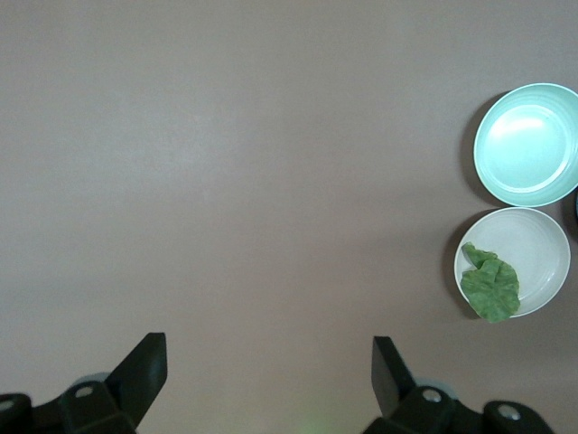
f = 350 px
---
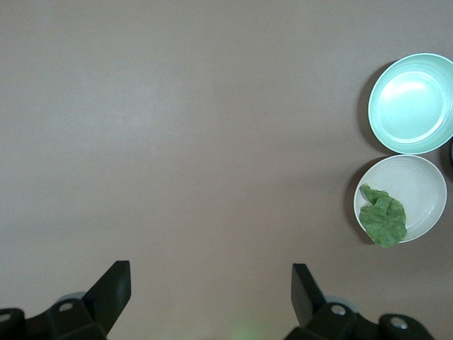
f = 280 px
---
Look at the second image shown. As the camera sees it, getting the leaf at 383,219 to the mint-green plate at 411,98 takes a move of 4 cm right, 25 cm up and 4 cm back.
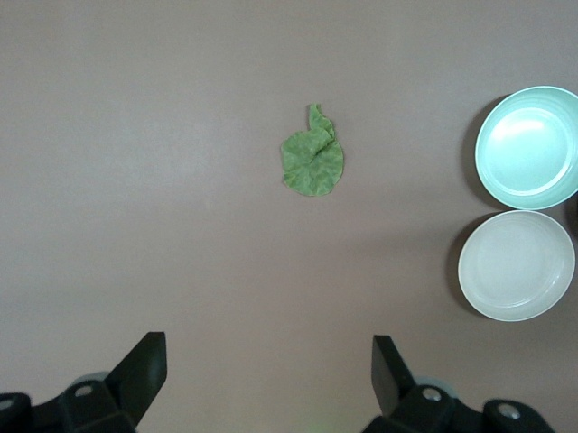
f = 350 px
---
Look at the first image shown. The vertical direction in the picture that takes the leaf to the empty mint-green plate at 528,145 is up.
